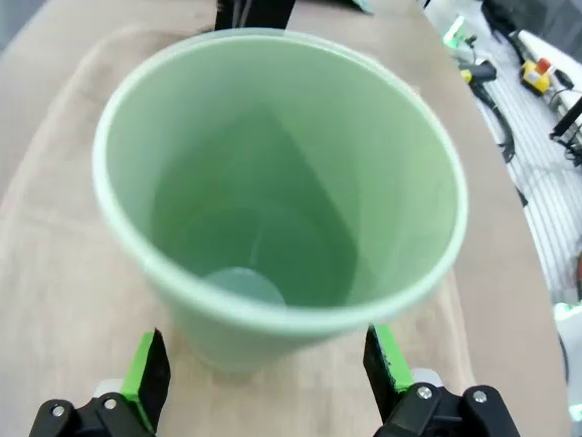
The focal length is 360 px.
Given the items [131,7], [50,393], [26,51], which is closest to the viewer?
[50,393]

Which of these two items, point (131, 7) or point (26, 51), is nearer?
point (26, 51)

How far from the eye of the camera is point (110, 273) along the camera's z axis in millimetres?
212

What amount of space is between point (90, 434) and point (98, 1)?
51.0 cm

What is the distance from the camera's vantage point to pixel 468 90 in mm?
432

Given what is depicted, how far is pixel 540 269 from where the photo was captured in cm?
30.0

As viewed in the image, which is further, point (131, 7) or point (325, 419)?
point (131, 7)

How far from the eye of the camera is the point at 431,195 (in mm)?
102

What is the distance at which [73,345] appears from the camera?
0.602ft

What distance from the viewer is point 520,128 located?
2.262 ft

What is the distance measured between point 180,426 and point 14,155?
0.251m

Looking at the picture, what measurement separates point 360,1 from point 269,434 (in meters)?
0.551

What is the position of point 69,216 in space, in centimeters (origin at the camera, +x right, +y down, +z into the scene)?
(-15.5, -0.2, 22.5)

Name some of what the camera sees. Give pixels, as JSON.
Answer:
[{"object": "pale green cup", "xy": [279, 175]}]

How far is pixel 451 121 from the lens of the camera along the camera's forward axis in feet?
1.251

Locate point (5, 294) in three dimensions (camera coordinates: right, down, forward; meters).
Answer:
(-0.191, 0.048, 0.187)

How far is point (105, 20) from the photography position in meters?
0.360

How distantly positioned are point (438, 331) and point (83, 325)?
232 millimetres
